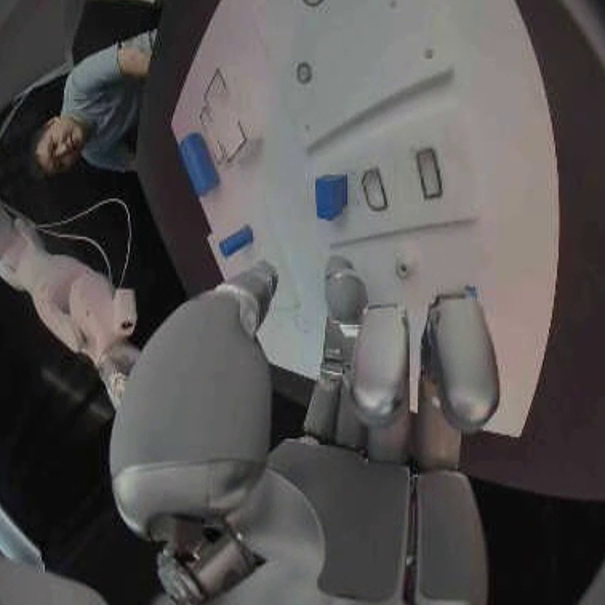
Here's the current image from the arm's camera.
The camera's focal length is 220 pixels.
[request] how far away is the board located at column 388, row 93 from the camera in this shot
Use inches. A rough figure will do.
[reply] 4 inches
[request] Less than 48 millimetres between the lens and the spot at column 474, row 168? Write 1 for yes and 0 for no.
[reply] 0
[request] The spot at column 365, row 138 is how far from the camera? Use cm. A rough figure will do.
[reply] 12 centimetres
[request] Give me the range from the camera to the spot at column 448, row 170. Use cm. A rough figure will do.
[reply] 10 centimetres
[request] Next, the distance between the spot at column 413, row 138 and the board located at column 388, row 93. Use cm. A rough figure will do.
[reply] 3 centimetres
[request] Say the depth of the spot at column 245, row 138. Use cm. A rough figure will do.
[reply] 17 centimetres
